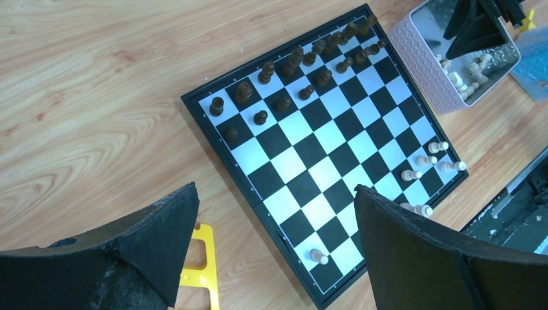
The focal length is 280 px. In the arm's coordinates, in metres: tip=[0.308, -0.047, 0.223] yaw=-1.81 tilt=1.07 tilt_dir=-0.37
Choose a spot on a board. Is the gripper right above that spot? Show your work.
Board: pixel (349, 137)
Spot straight below the gripper: (236, 197)
Error right in the image: about 0.151 m
Error up in the image: about 0.085 m
Image right, in the arm's axes = (cos(yaw), sin(yaw)) = (cos(-1.81), sin(-1.81)) = (-0.237, -0.972)
Image up, in the arm's axes = (-sin(yaw), cos(yaw)) = (0.972, -0.237)
Move = error right * image right + error up * image up = 0.151 * (-0.237, -0.972) + 0.085 * (0.972, -0.237) = (0.047, -0.167) m
Target = tip + move = (0.308, -0.047) + (0.047, -0.167) = (0.355, -0.214) m
Distance to move = sqrt(0.047^2 + (-0.167)^2) = 0.173 m
Lined up (within 0.02 m)? 0.173 >= 0.02, so no
